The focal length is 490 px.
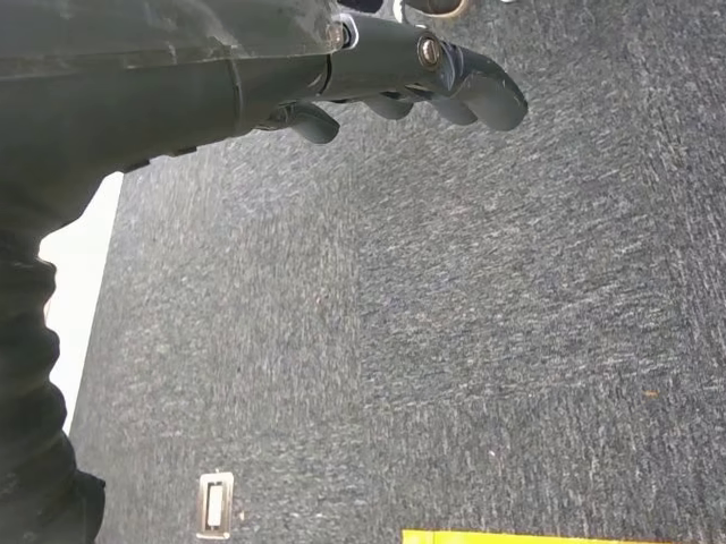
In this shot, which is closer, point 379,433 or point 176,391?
point 379,433

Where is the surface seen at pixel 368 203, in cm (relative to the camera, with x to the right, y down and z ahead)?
(1.2, -13.0, 93.2)

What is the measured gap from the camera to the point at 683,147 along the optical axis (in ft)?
1.789

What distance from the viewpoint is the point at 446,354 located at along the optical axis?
734mm

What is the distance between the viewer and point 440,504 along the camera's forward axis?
687mm

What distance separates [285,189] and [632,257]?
78.8 cm

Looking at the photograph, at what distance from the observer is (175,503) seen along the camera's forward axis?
1.198 m

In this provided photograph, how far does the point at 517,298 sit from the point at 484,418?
6.82 inches

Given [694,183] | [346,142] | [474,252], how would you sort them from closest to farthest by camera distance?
[694,183] < [474,252] < [346,142]

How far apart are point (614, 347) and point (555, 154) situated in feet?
0.922

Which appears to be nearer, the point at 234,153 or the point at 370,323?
the point at 370,323

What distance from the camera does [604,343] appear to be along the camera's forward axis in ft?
1.861

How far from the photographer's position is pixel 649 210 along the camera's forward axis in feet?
1.835

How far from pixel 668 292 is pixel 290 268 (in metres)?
0.738

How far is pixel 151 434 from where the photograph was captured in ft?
4.449

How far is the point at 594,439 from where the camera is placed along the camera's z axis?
552 mm

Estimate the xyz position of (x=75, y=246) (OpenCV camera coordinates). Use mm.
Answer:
(-1049, -93, 1886)

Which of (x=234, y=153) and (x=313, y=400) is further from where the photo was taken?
(x=234, y=153)

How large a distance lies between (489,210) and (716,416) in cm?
39.8

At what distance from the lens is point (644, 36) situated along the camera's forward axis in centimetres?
60.8

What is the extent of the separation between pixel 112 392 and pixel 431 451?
124.9cm

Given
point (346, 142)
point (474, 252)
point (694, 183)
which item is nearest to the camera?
point (694, 183)

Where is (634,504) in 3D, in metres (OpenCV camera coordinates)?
(0.298, 0.257, 0.505)
